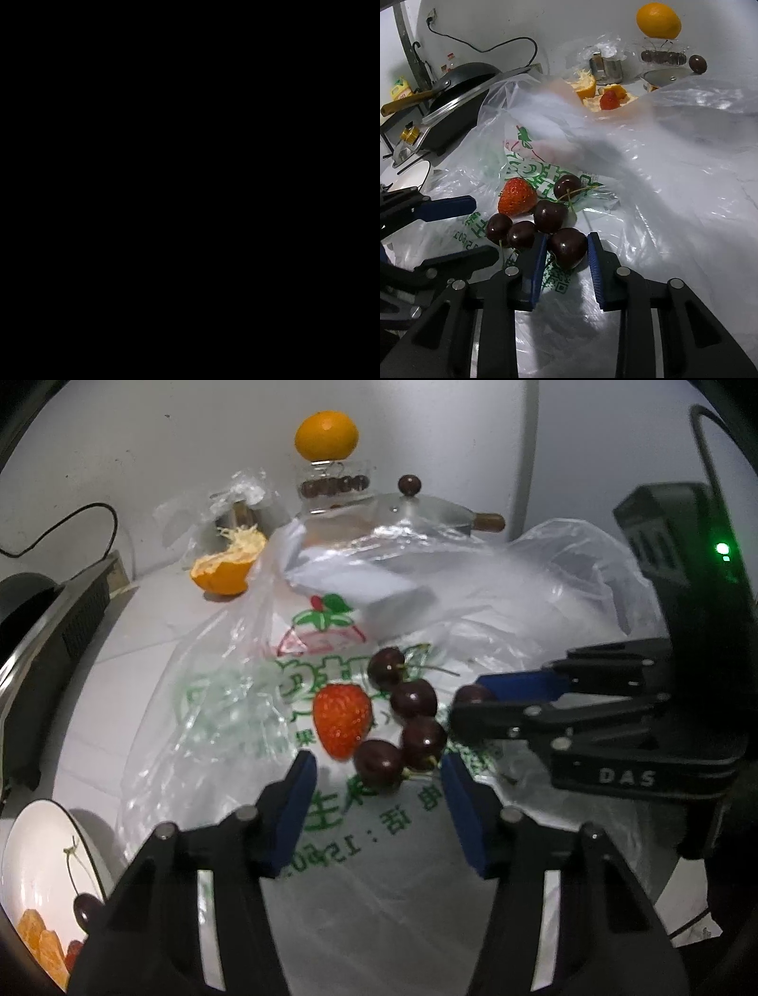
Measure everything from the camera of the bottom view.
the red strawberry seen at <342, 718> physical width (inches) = 1.3
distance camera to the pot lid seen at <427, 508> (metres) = 0.325
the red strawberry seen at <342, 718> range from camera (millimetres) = 147
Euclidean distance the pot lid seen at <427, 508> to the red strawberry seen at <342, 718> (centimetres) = 31.8
